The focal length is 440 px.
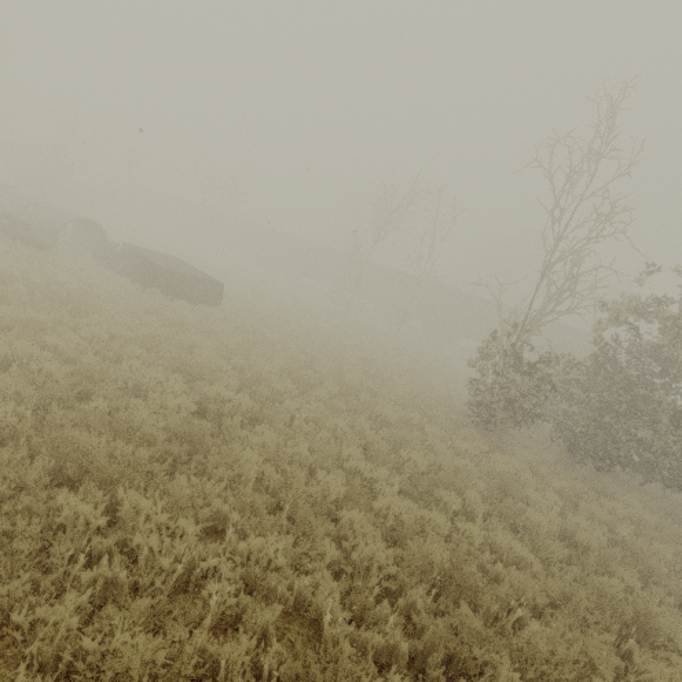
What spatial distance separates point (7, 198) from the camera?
74.9ft

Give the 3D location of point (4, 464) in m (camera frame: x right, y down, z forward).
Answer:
(-3.69, 1.34, 4.84)

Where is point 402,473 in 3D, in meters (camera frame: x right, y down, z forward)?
(1.28, 2.76, 9.44)

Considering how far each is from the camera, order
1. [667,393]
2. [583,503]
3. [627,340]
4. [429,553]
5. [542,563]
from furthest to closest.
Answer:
[627,340] → [667,393] → [583,503] → [542,563] → [429,553]

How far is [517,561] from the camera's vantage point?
7.46 m

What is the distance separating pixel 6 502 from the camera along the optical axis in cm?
474

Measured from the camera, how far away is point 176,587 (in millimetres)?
4847

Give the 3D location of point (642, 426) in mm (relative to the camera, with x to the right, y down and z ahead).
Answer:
(8693, 2437, 13013)

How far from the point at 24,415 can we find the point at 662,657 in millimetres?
9656

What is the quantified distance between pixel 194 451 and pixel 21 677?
4.05 meters

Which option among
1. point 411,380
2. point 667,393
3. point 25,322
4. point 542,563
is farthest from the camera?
point 411,380

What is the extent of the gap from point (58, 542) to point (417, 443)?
824 cm

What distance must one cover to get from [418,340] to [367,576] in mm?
30646

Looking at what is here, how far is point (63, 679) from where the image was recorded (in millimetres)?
3512

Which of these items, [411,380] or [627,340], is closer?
[627,340]

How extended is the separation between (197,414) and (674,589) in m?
9.52

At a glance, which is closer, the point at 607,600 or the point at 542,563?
the point at 607,600

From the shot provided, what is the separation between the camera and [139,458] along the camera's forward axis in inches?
231

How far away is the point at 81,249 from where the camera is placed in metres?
22.1

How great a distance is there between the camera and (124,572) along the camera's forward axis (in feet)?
14.2

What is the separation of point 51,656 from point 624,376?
574 inches

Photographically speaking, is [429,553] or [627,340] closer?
[429,553]

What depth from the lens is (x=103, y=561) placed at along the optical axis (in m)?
4.37
